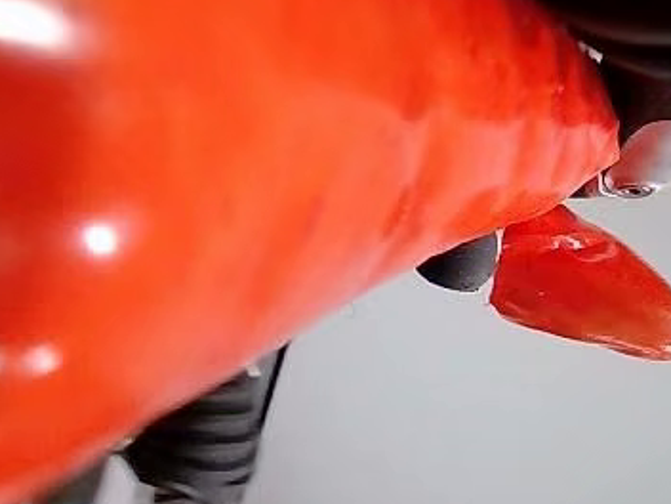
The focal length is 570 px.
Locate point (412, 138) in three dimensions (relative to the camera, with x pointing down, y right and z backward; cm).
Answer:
(-1.2, 0.8, -6.2)

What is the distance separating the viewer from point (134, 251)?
0.037 m

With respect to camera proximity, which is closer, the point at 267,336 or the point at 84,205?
the point at 84,205

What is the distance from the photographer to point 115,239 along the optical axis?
0.118ft

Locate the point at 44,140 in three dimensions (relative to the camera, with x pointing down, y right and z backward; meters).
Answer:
(-0.006, -0.016, -0.032)

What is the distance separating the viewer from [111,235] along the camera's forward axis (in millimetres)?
36

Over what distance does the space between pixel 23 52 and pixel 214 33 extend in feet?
0.042

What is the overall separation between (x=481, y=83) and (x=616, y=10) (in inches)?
0.99

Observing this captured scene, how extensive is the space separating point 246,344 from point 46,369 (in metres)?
0.022

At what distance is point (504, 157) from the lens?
0.277 feet

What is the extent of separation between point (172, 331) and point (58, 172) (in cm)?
1.5

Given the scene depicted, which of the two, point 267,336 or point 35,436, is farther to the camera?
point 267,336

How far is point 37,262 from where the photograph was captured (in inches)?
1.30

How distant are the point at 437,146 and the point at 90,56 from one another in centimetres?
4.2

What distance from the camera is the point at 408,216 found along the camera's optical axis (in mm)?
69

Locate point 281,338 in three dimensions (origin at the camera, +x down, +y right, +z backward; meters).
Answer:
(0.010, -0.006, -0.063)

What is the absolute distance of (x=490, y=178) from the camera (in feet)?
0.276

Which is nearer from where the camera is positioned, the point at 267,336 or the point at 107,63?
the point at 107,63

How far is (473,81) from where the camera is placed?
6.9 cm

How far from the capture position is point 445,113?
6.6cm
